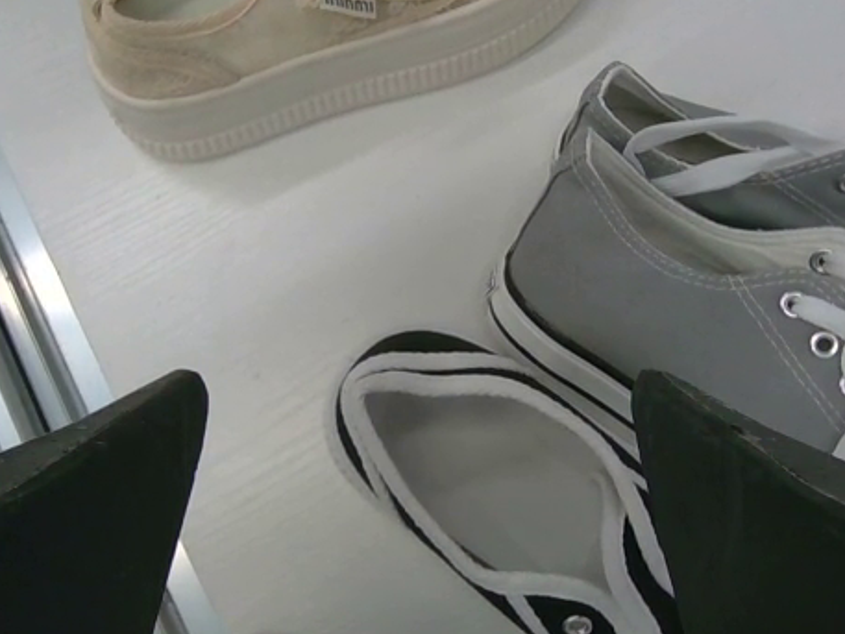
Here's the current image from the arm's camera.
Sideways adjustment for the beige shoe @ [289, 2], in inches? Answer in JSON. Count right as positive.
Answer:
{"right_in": -2.1}
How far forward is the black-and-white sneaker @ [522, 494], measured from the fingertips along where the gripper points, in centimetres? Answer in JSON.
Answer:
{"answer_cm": 4.7}
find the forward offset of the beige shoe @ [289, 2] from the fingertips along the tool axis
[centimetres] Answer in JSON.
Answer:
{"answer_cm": 19.3}
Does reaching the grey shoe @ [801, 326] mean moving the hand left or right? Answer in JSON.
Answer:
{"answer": "right"}
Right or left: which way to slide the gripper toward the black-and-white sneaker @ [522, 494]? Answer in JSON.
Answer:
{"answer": "right"}
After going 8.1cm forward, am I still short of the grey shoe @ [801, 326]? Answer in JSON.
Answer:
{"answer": false}
